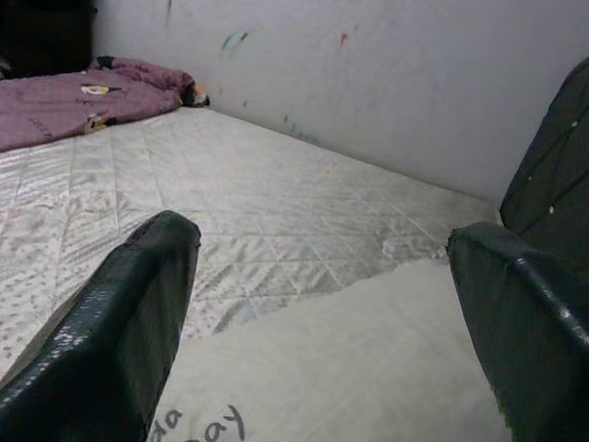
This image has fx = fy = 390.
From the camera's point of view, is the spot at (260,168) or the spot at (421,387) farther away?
the spot at (260,168)

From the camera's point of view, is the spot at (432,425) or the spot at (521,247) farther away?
the spot at (432,425)

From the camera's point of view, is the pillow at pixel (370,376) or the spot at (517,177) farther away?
the spot at (517,177)

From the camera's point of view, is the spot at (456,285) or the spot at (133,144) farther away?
the spot at (133,144)

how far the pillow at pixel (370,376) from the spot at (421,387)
approx. 4.5 centimetres

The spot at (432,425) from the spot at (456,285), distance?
approx. 27.4 centimetres

